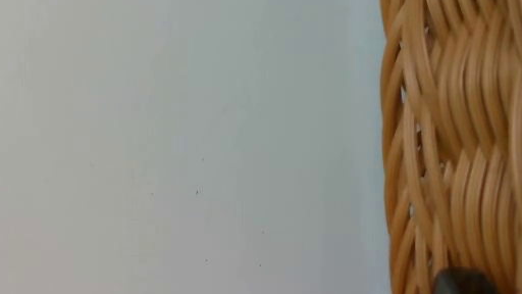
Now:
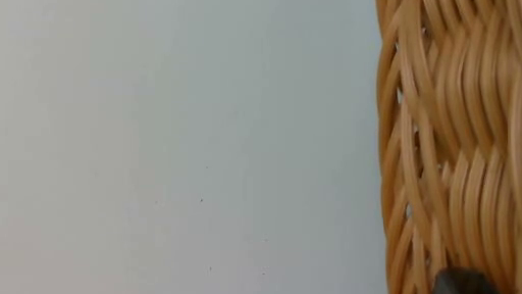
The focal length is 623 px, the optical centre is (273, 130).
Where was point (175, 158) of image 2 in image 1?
[178, 159]
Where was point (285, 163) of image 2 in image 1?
[288, 163]
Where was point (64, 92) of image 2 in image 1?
[67, 92]
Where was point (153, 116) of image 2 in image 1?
[156, 117]
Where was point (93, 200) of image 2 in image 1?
[96, 201]
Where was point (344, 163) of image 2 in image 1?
[347, 163]
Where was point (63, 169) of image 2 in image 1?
[66, 170]
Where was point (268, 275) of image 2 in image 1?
[271, 275]
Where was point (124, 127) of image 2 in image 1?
[127, 127]
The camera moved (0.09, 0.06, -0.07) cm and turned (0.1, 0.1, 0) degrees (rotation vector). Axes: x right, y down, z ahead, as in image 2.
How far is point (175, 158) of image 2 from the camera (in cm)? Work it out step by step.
Same point in image 1: (178, 159)
Lens distortion: small
Without the rotation = (178, 159) rotated by (-0.1, -0.1, 0) degrees = (177, 160)
Shift in x = 177 - 175 = 2 px, too small to triangulate
Estimated depth ≈ 29.2 cm
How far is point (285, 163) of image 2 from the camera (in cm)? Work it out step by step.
Same point in image 1: (288, 163)
Lens distortion: small
Without the rotation = (288, 163) rotated by (-0.1, -0.1, 0) degrees = (287, 164)
Shift in x = 287 - 285 = 2 px, too small to triangulate
Estimated depth ≈ 32.1 cm
